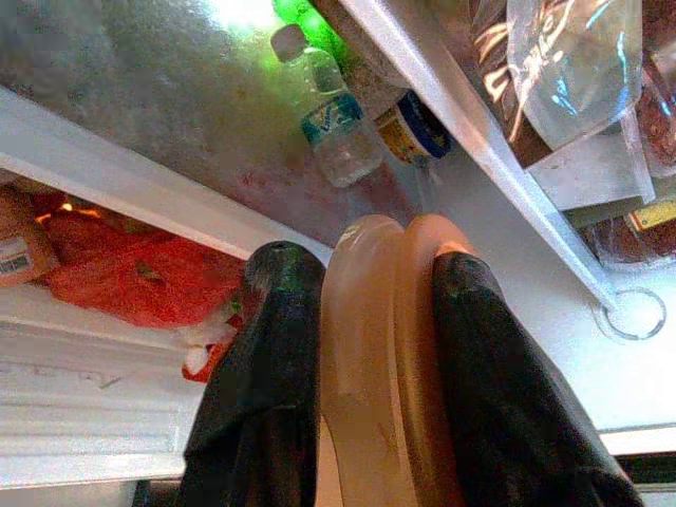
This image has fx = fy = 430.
Q: Give the depth of the surface at (595, 192) relative to the camera. No need to be exact. Reply in plain English.
A: The camera sees the surface at (595, 192) at a depth of 25 centimetres.
Q: Tell me which of the surface at (294, 161) and the surface at (332, 268) is more distant from the lens. Reply in plain English.
A: From the camera's viewpoint, the farther of the surface at (294, 161) and the surface at (332, 268) is the surface at (294, 161).
Q: What's the camera depth reading for the surface at (651, 228)? No need to be exact. Reply in plain English.
A: The surface at (651, 228) lies at roughly 34 centimetres from the camera.
Q: The surface at (421, 278) and the surface at (294, 161): distance? No need to be exact. Reply in plain English.
A: A string stretched from the surface at (421, 278) to the surface at (294, 161) would measure 33 centimetres.
Q: Find the depth of the surface at (237, 85). No need to be exact. Reply in plain English.
A: The distance between the camera and the surface at (237, 85) comes out to 36 centimetres.
Q: distance camera the surface at (421, 278)
No need to be exact. Reply in plain English.
A: From the lens, the surface at (421, 278) is about 8 centimetres away.
Q: Work out how far the surface at (566, 301) is from the camera's viewpoint. No need to be exact. Reply in plain English.
A: The distance between the lens and the surface at (566, 301) is 46 centimetres.
